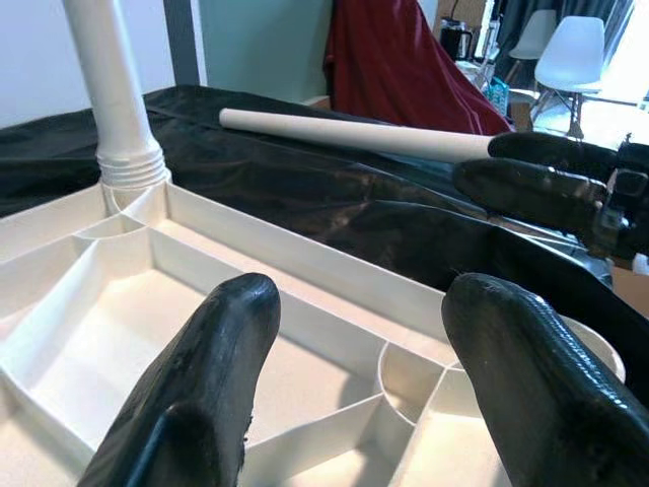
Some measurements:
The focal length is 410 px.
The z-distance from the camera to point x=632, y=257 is 19.5 cm.
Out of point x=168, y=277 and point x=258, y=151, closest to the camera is point x=168, y=277.
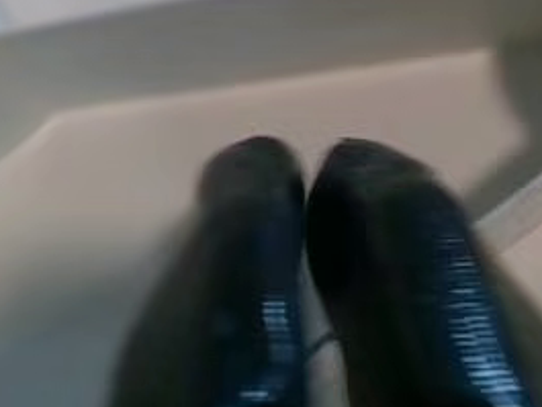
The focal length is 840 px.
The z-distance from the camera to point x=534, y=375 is 6.3 cm.
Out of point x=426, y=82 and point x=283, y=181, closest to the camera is point x=283, y=181.
